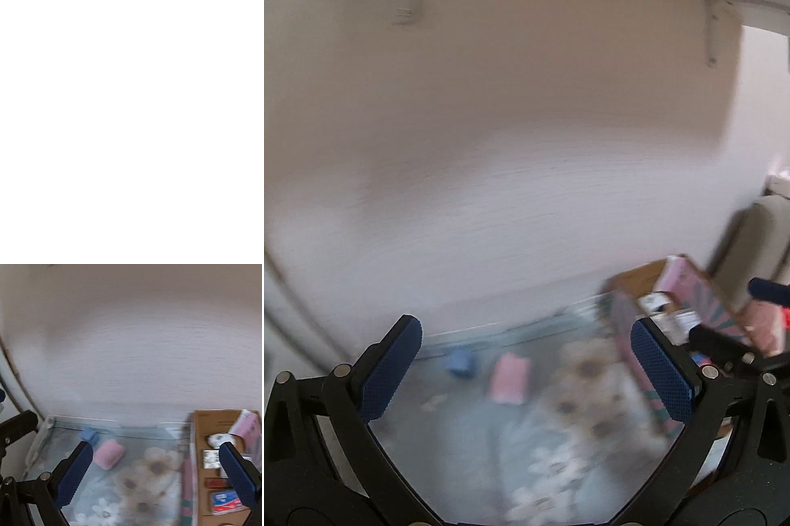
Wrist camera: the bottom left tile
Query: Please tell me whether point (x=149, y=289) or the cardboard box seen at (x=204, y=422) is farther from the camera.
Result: That would be the cardboard box seen at (x=204, y=422).
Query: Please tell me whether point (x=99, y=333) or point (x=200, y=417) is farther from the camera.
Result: That would be point (x=200, y=417).
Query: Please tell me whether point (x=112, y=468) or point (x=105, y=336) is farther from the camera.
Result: That would be point (x=112, y=468).
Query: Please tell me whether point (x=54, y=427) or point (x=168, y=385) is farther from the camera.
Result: That would be point (x=54, y=427).
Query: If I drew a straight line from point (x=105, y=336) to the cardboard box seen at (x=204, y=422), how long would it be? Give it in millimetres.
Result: About 321mm apart.
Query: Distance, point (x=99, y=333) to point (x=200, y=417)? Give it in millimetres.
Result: Best guess: 316mm.
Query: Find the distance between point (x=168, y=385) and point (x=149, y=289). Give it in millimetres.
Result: Looks like 215mm.
